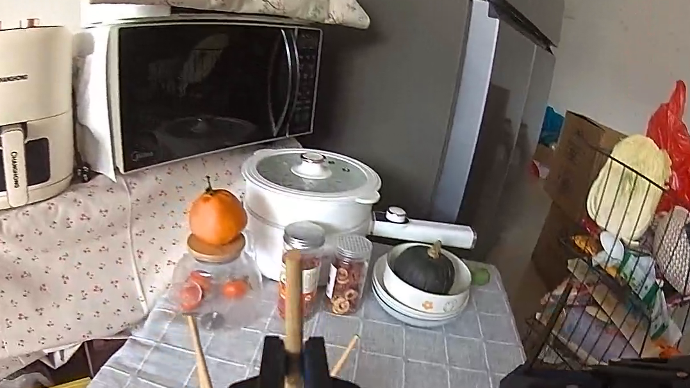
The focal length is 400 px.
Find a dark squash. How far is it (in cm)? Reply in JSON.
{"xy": [422, 267], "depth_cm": 57.7}
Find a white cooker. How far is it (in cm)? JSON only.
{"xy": [290, 183], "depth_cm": 61.0}
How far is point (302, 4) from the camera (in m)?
0.64
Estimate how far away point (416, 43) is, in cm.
76.9
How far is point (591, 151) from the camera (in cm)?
87.9
